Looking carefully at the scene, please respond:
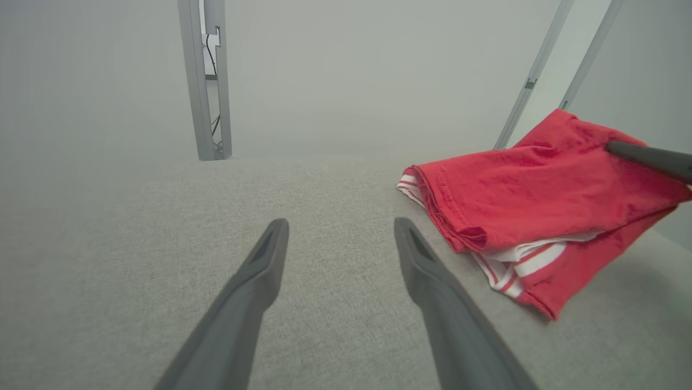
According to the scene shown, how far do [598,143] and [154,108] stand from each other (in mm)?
669

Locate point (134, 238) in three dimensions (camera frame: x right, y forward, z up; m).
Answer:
(-0.156, 0.190, -0.023)

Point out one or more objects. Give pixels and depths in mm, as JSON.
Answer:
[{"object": "garment", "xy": [519, 200], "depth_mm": 244}]

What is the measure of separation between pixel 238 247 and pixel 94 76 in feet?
1.587

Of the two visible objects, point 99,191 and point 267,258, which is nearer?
point 267,258

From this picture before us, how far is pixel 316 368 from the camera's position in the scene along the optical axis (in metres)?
0.138

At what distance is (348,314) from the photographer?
166 millimetres

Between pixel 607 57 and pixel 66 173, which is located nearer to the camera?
pixel 66 173

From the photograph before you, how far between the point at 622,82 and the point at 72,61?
4.184 feet

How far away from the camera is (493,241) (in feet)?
0.658

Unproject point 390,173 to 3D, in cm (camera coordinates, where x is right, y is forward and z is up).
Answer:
(5.9, 36.1, 4.6)

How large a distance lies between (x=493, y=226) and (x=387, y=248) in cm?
8.9

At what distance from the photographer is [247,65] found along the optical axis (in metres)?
0.533

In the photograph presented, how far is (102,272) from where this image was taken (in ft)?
0.529

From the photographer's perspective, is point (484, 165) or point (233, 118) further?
point (233, 118)

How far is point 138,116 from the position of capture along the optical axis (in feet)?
1.591

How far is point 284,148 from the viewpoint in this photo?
66.9 cm

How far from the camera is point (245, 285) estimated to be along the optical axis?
0.070 m
